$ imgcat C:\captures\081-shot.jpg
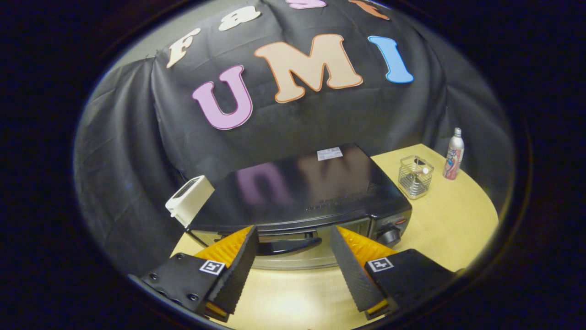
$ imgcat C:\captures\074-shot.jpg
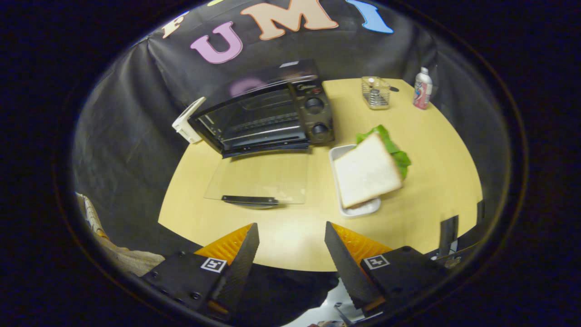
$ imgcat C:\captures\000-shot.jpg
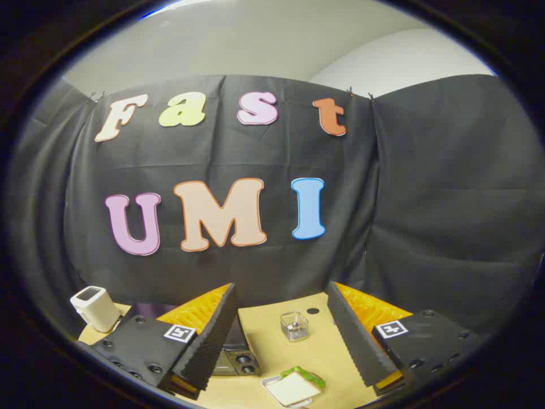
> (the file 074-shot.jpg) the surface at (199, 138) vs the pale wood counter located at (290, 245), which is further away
The surface at (199, 138), it's more distant.
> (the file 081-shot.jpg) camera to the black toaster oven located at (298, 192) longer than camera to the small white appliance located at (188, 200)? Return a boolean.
False
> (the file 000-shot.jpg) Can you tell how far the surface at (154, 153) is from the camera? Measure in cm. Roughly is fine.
I'd estimate 67 centimetres.
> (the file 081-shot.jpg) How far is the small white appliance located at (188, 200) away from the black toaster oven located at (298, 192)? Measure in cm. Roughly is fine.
approx 41 centimetres
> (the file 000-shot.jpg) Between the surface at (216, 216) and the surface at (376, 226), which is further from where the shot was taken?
The surface at (376, 226), I'd say.
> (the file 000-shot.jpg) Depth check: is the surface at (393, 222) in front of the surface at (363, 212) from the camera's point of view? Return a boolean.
True
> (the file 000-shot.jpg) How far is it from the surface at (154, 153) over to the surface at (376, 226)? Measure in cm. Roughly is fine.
About 120 centimetres.
